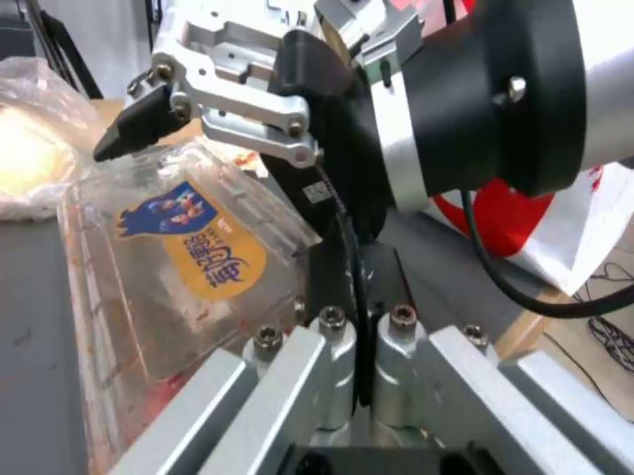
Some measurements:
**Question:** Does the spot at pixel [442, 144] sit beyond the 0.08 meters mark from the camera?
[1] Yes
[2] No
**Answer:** 1

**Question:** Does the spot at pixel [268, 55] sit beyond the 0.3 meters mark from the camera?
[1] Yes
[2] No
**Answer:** 2

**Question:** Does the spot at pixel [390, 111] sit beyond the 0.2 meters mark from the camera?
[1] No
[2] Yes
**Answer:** 1

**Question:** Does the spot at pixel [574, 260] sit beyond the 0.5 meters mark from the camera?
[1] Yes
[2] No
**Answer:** 2

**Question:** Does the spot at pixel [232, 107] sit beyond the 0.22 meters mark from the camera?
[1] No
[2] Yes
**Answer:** 1

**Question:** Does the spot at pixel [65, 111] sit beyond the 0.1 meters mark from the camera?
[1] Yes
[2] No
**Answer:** 1

